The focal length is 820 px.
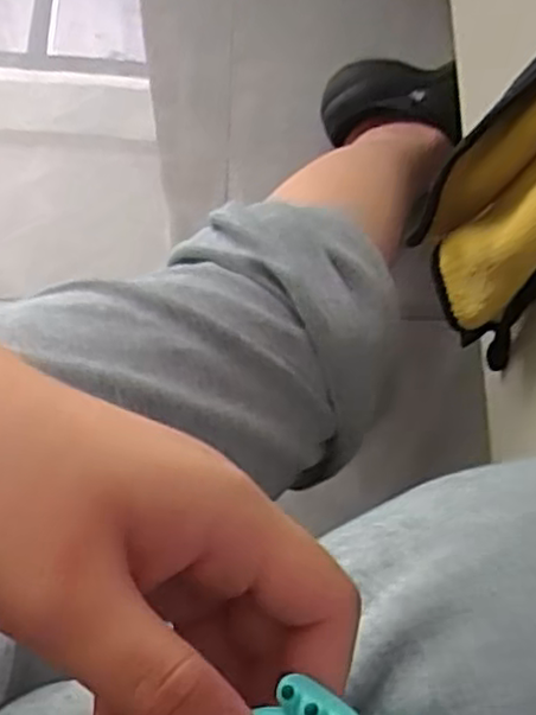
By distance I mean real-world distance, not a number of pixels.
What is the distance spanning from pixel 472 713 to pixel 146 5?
3.234ft

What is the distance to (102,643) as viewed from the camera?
155 millimetres

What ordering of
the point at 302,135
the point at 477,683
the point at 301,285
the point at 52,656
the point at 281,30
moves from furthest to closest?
1. the point at 281,30
2. the point at 302,135
3. the point at 301,285
4. the point at 477,683
5. the point at 52,656

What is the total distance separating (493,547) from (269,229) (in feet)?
1.06

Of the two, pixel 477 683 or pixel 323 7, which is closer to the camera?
pixel 477 683

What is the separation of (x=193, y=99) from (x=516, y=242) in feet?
2.12

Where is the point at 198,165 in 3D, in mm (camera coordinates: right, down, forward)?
(-76, -209, 926)

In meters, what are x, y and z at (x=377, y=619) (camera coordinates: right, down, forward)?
(0.030, 0.071, 0.216)

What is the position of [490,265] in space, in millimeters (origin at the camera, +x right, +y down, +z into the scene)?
(113, -46, 421)

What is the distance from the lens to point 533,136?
39.8cm

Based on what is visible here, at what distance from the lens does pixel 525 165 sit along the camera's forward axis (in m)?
0.41

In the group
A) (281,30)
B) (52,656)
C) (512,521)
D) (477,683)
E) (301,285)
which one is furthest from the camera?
(281,30)

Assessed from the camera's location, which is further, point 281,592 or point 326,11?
point 326,11

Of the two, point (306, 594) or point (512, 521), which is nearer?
point (306, 594)

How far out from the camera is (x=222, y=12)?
3.306 feet

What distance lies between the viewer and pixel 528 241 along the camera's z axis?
1.305 ft

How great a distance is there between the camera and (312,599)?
6.96 inches

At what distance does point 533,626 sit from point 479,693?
0.073 feet

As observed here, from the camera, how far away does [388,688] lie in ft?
0.68

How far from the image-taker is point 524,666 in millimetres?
201

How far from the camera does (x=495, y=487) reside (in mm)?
250

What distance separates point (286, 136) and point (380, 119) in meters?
0.12

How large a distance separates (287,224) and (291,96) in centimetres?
47.7
